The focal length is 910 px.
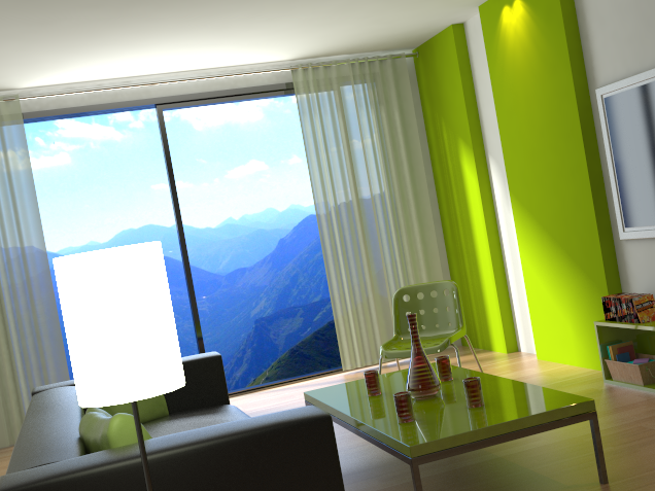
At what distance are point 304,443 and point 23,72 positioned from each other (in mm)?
4513

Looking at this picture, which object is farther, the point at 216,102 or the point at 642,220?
the point at 216,102

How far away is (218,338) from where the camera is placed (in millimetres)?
13658

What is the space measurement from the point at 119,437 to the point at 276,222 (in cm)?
1081

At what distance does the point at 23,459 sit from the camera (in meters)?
3.08

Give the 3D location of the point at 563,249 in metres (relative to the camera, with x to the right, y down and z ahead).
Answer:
(1.58, 0.03, 6.04)

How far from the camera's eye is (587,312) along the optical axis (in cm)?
588

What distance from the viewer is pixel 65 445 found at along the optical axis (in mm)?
3165

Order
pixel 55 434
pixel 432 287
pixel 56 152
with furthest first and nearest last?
1. pixel 56 152
2. pixel 432 287
3. pixel 55 434

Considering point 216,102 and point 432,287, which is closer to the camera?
point 432,287

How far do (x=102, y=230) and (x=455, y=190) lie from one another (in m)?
7.12

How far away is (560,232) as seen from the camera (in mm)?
6042

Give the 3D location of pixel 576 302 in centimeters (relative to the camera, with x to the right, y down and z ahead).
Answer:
(166, 38, 600)

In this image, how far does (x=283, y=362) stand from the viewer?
13770 mm

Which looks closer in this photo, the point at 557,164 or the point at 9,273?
the point at 557,164

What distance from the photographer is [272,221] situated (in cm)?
1375

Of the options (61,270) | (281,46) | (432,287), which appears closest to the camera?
(61,270)

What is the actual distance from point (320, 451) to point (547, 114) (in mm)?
3724

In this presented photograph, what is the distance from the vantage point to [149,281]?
241 centimetres

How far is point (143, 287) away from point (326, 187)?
17.4ft

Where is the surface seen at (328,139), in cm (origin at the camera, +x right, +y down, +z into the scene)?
(1, -89, 766)

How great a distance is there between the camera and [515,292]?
278 inches

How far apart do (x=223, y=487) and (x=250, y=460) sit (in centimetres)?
11
